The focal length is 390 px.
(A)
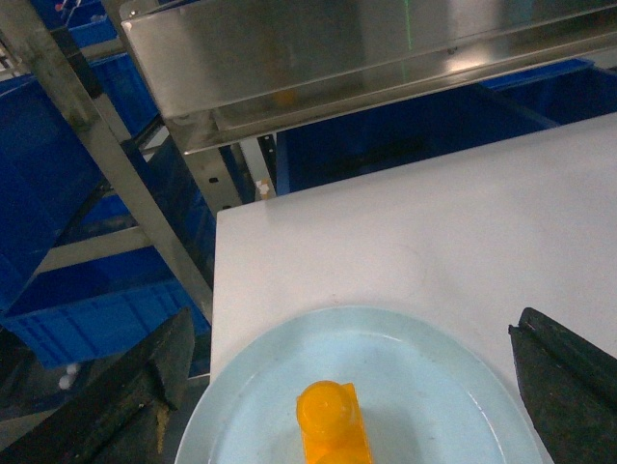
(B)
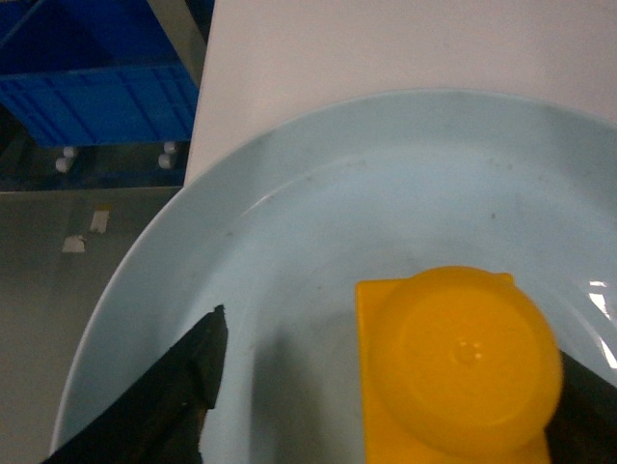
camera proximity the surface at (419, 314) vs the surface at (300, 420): The surface at (419, 314).
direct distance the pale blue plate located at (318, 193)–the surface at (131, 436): 0.084 m.
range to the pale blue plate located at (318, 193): 0.125 m.
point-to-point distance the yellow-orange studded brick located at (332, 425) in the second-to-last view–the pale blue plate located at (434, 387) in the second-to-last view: 0.085 m.
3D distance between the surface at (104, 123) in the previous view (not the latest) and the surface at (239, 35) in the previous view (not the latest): 0.217 m.
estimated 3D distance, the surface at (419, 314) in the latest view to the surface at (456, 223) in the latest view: 0.066 m.
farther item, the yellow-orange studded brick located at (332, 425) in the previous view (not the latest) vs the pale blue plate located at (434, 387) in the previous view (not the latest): The pale blue plate.
